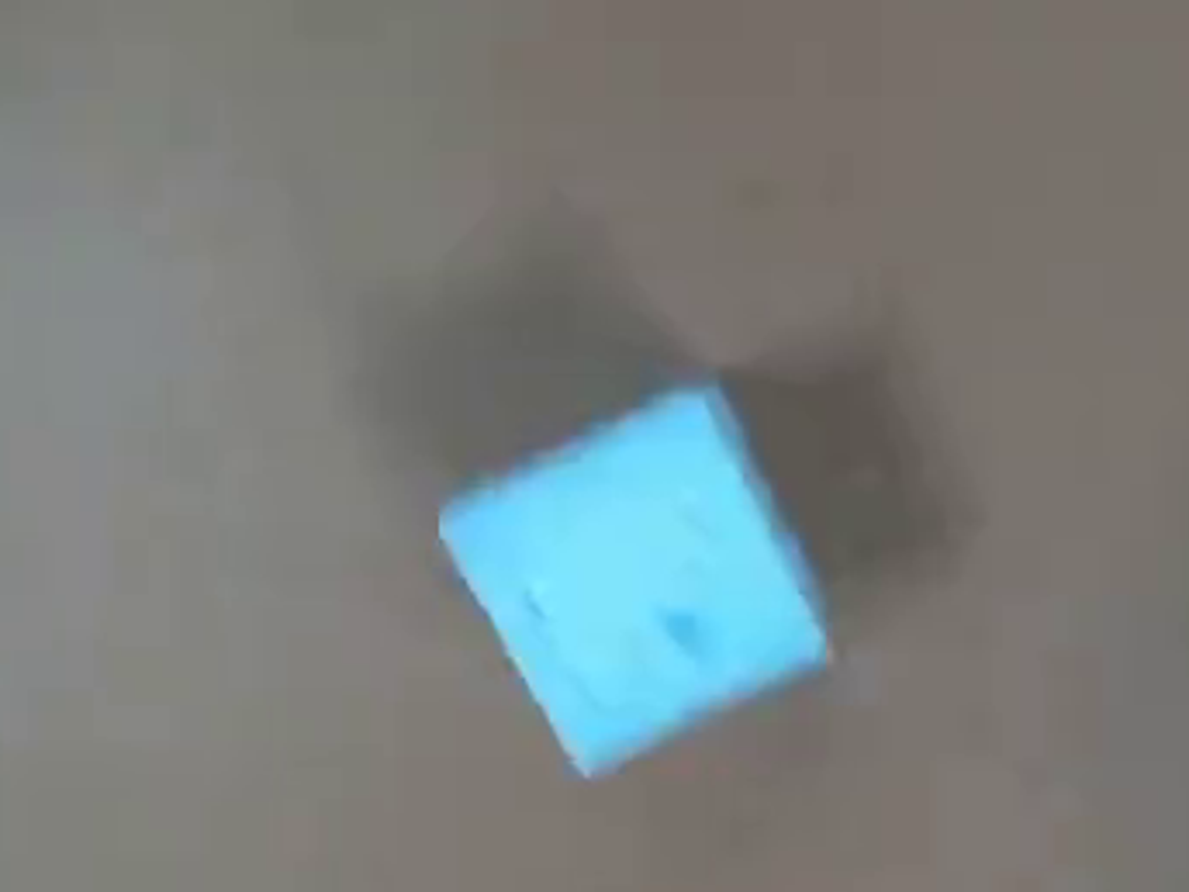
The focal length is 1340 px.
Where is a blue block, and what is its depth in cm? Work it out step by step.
Pixel: (637, 575)
Edge pixels: (571, 444), (704, 714)
Size in the image = sqrt((704 - 571)**2 + (714 - 444)**2) = 301 px
Physical size ~ 6.1 cm
Depth = focal length * physical size / size in the image = 1340 * 6.1 / 301 = 27.2 cm
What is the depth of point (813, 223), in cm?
30.8
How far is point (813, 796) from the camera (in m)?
0.34
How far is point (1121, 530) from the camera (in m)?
0.33
